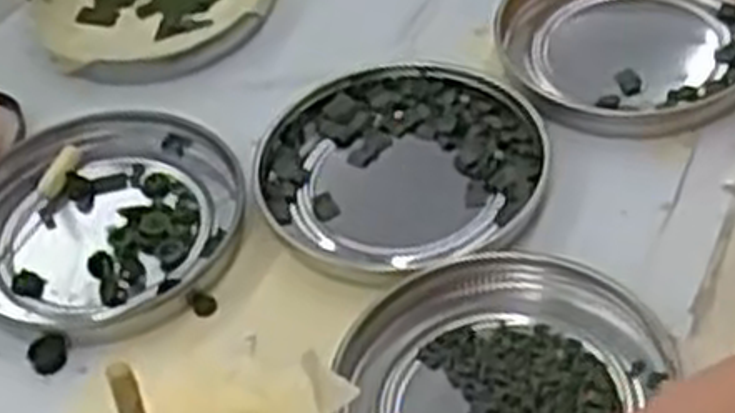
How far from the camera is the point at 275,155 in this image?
0.37 metres

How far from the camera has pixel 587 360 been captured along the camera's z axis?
31.1 centimetres

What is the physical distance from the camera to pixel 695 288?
325mm

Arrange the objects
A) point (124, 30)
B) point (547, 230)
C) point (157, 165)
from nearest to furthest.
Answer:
point (547, 230) < point (157, 165) < point (124, 30)

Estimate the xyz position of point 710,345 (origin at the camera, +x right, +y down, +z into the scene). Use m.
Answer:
(0.083, 0.034, 0.313)

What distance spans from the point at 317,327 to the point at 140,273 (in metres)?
0.06

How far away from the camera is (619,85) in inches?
14.79

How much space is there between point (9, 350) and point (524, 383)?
0.13m

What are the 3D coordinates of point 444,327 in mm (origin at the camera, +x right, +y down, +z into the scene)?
(19, 30, 320)

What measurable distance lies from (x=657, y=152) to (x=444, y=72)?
67 mm

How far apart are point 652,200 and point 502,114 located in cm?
5.1

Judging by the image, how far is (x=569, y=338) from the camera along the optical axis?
31.6cm

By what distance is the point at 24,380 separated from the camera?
327 mm

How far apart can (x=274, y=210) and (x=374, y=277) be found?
0.04 m

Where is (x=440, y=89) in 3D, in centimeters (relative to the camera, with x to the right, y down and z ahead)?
(2.1, -3.4, 37.8)

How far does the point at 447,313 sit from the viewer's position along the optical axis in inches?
12.59

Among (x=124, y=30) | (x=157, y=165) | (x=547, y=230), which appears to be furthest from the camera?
(x=124, y=30)

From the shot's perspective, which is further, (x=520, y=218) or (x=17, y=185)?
(x=17, y=185)

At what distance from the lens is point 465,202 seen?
355 millimetres

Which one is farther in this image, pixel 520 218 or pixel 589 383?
pixel 520 218

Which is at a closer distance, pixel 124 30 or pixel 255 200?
pixel 255 200

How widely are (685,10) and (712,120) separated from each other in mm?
57

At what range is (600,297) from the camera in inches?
12.53
